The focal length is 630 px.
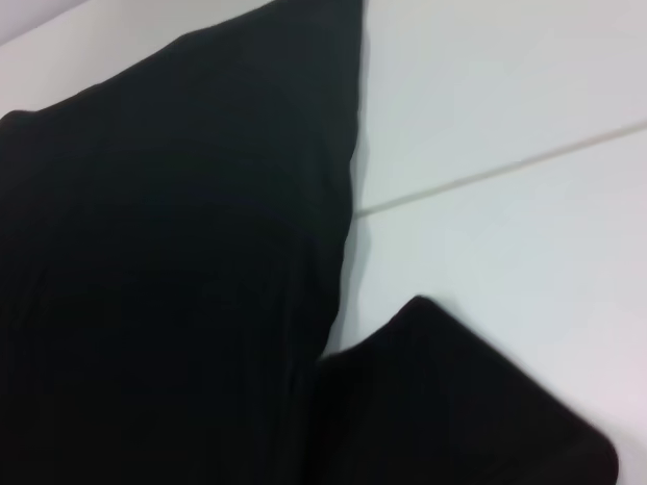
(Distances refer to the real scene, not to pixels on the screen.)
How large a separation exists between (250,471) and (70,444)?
0.116m

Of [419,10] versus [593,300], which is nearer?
[593,300]

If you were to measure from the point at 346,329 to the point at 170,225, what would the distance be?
17.7 cm

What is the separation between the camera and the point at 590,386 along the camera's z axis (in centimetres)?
23.2

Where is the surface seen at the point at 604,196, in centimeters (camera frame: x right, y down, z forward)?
(12.6, -2.1, 28.4)

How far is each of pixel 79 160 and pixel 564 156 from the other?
16.24 inches

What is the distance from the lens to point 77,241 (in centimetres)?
46.3

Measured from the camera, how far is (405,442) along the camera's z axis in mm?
246

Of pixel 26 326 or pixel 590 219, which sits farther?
pixel 26 326

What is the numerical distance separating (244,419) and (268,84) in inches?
10.94

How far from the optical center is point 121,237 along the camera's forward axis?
44.1cm

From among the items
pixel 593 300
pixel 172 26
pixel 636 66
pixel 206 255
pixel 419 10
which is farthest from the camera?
pixel 172 26

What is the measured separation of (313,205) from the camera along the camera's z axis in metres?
0.365

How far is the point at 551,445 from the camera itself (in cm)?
22.2

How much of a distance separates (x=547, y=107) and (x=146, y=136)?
32.9cm

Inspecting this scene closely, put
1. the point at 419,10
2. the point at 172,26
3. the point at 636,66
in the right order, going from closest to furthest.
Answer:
1. the point at 636,66
2. the point at 419,10
3. the point at 172,26

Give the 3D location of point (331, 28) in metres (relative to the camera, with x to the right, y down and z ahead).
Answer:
(0.006, -0.165, 0.490)

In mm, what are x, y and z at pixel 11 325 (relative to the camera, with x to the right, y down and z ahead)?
(-209, 56, 429)

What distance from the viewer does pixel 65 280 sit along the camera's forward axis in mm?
436

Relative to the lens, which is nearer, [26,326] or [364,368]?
[364,368]

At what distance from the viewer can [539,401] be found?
0.235m

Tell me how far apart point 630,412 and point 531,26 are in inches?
10.17

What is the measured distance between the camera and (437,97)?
1.268 ft
